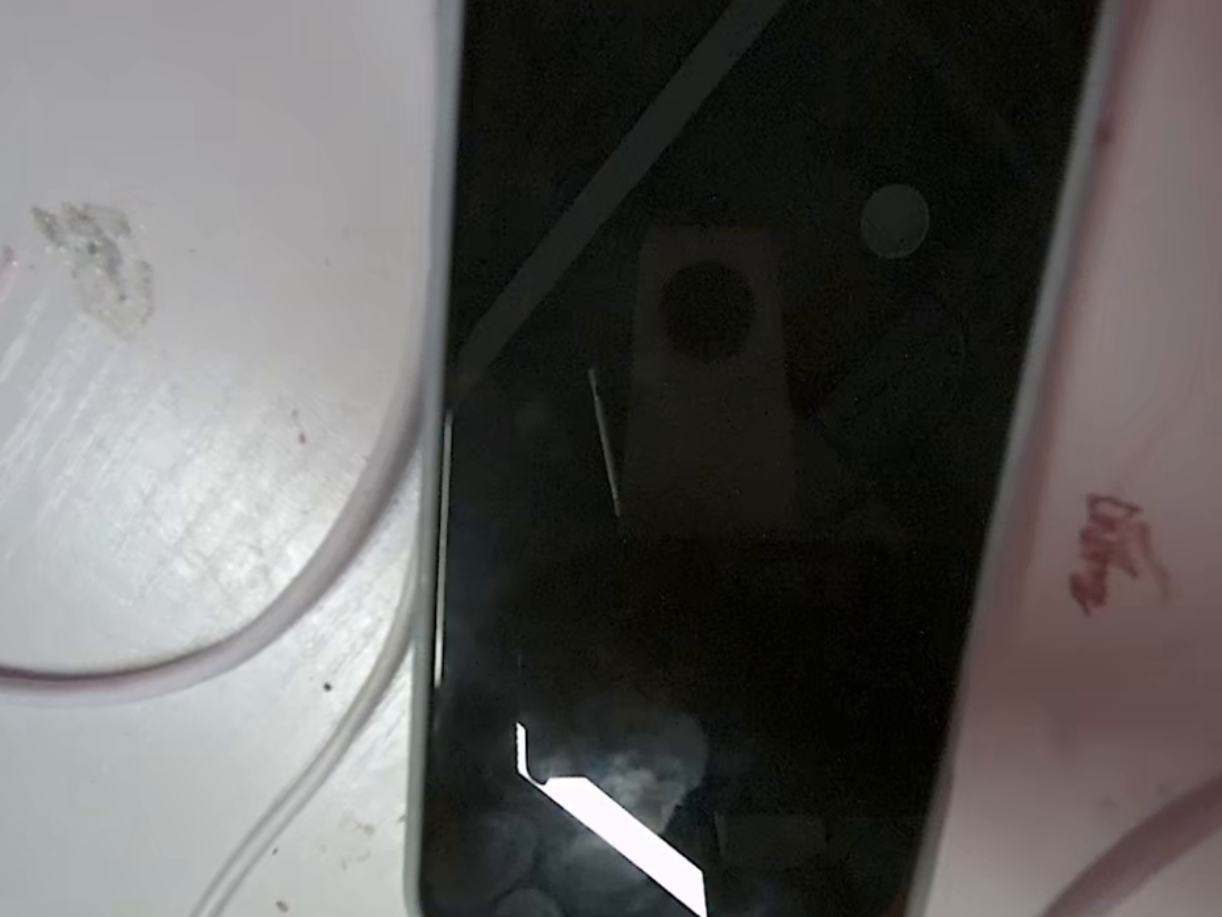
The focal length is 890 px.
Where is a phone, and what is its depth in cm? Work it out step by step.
Pixel: (782, 33)
Edges: (433, 386), (1023, 413)
Apparent span = sqrt((1023 - 433)**2 + (413 - 386)**2) = 591 px
Real span ~ 7.1 cm
Depth = focal length * real span / apparent span = 890 * 7.1 / 591 = 10.7 cm
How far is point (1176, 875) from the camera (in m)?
0.132
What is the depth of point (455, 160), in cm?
10.3
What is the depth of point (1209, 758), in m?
0.127
